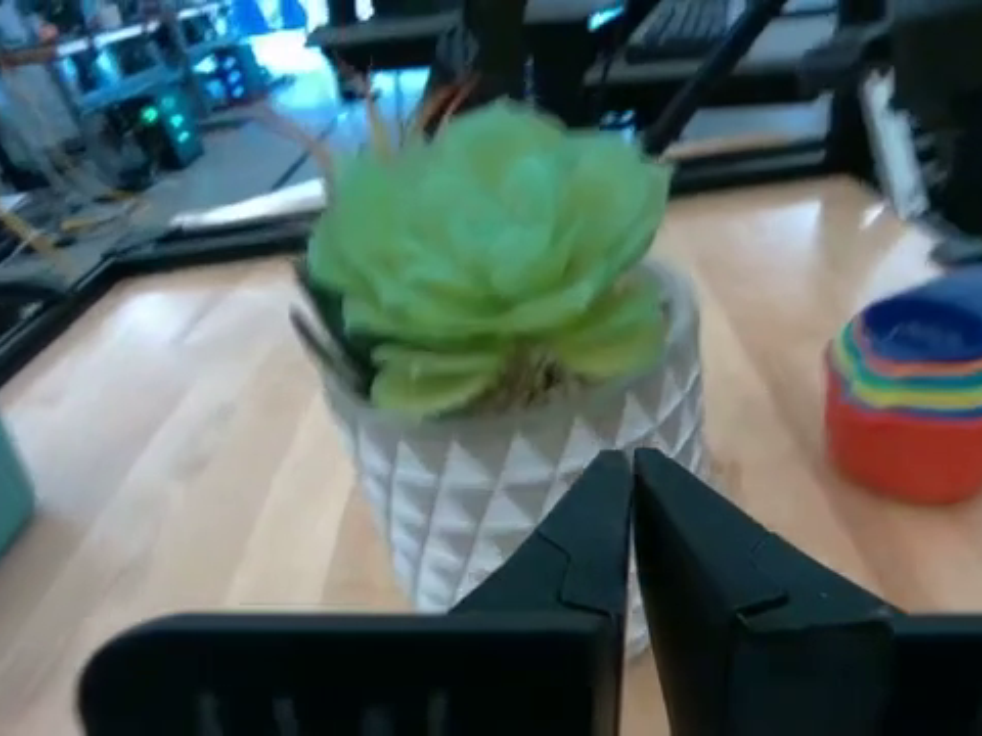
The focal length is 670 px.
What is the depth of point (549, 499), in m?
0.188
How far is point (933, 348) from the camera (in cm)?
27.5
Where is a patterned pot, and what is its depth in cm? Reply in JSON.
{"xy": [465, 477], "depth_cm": 18.4}
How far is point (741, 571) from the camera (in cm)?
6.6
